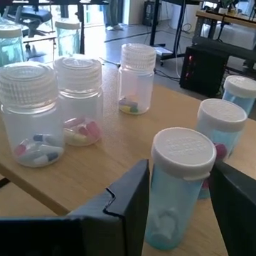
- the light blue bottle at pixel <175, 188> from gripper fingertips: 0.017 m
